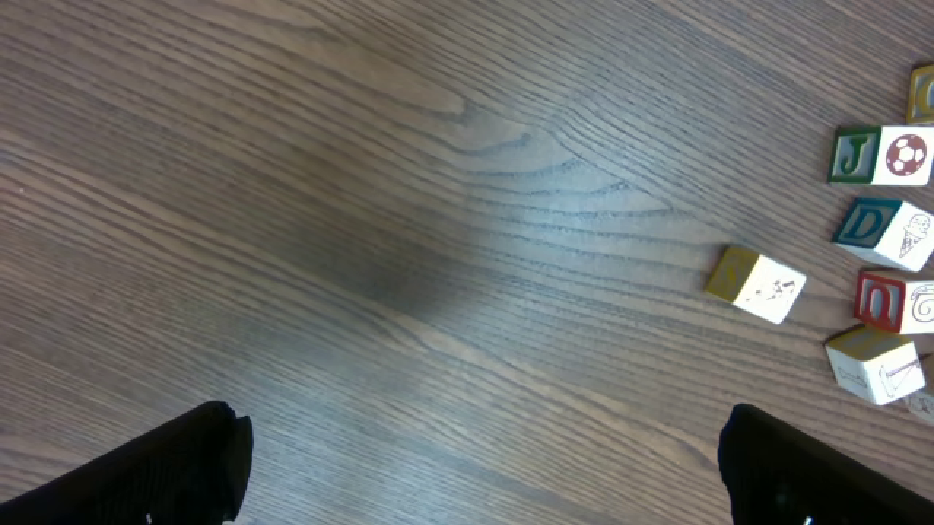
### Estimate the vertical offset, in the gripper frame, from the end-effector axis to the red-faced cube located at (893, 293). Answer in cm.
It's 5.9 cm down in the gripper's frame.

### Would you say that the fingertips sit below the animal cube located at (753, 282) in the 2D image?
Yes.

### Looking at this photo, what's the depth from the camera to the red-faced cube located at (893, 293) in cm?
Looks like 26.4 cm.

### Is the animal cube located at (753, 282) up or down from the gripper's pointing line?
Go down.

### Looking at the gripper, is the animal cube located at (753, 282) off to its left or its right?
Right, no doubt.

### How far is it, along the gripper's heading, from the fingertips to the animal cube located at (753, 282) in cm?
Estimated 15.0 cm.

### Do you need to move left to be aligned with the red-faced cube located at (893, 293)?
no

